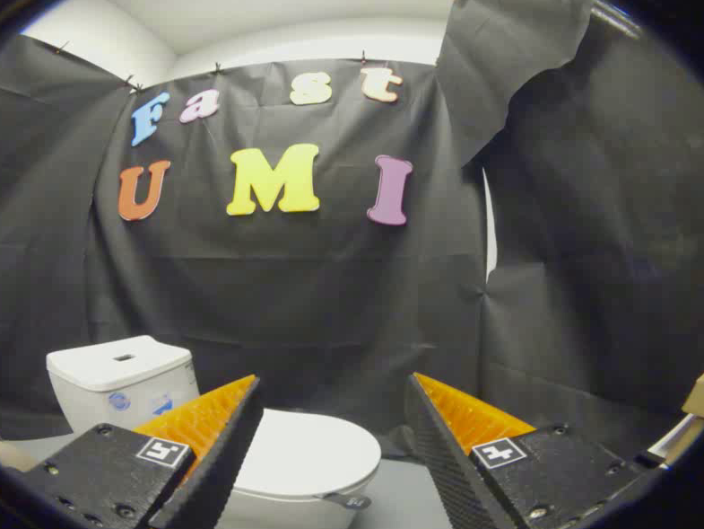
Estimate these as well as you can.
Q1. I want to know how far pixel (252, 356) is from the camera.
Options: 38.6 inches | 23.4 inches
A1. 38.6 inches

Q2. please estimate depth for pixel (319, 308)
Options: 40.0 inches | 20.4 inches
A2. 40.0 inches

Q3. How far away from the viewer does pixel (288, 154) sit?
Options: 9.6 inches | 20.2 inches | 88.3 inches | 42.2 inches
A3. 42.2 inches

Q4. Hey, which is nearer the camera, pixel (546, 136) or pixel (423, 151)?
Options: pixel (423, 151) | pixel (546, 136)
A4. pixel (546, 136)

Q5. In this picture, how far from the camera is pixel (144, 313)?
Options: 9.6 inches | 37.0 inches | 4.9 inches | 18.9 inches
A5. 37.0 inches

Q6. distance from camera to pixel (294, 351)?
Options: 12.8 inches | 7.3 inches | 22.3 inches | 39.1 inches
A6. 39.1 inches

